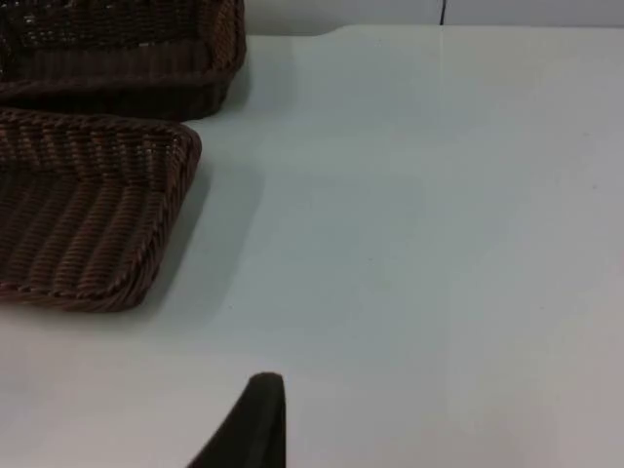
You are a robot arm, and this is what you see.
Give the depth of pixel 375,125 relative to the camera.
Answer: 60.8 cm.
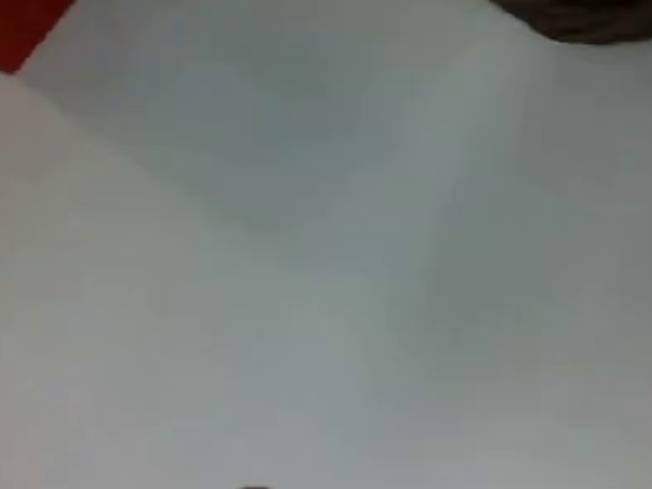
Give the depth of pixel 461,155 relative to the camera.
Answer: 29.2 cm.
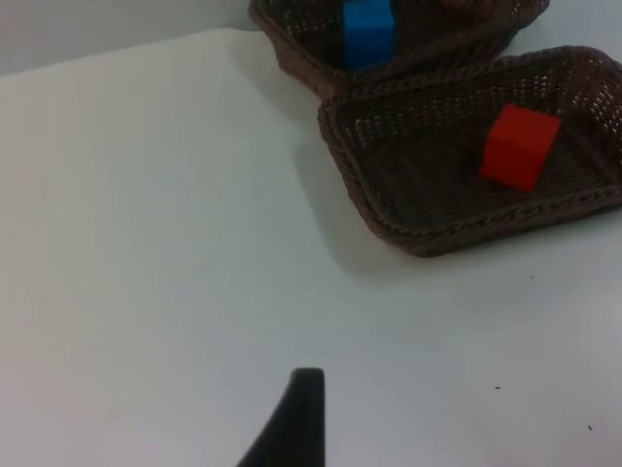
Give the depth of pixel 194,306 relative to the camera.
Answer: 48.0 cm.
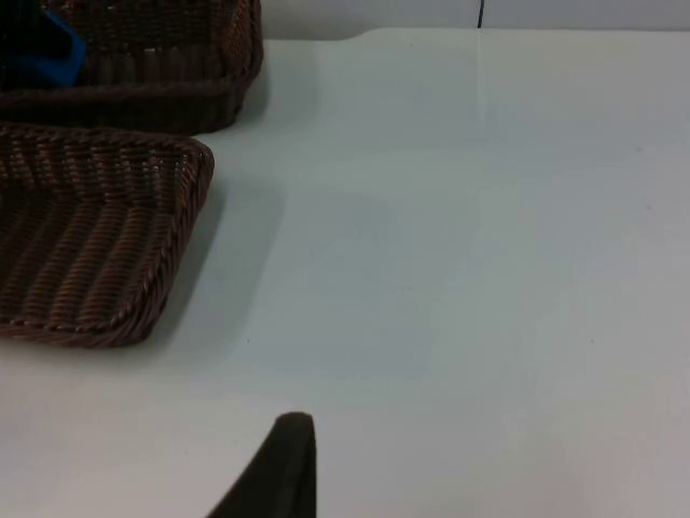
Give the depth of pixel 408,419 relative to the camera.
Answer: 42.4 cm.
